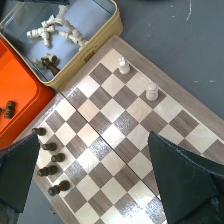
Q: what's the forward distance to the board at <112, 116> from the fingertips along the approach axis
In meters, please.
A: ~0.108 m.
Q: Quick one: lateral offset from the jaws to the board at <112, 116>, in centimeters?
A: Right by 2.7 cm.
